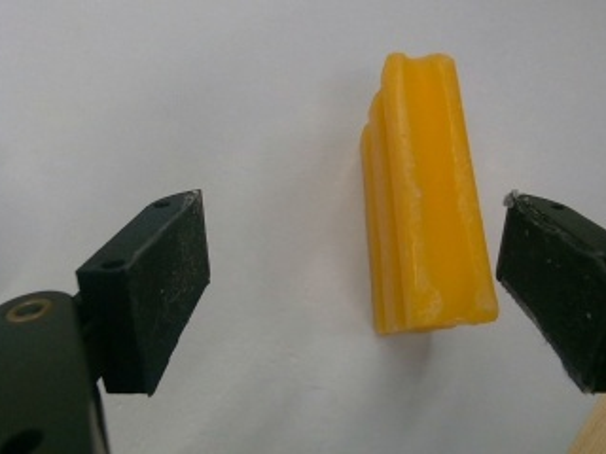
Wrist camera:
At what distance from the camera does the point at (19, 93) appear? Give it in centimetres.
Around 23.3 cm

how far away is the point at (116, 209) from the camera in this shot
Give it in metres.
Around 0.213 m

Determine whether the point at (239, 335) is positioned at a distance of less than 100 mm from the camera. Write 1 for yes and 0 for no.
0

